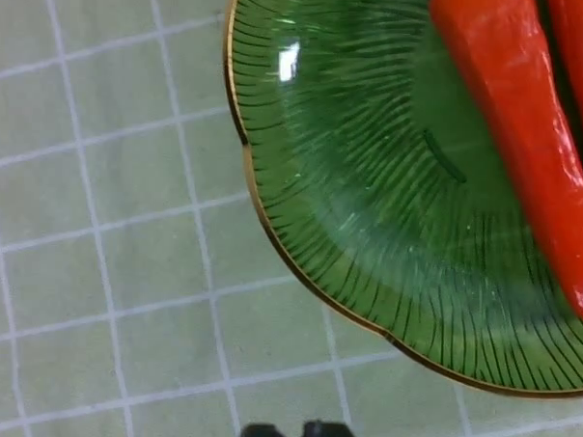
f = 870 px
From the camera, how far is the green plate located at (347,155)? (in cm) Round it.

~37 cm

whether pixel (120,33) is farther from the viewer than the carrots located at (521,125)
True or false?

True

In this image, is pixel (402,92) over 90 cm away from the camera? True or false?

False

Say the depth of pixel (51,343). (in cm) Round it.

~39 cm

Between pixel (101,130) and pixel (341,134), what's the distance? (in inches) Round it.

~4 in

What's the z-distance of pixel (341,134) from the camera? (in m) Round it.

~0.37 m

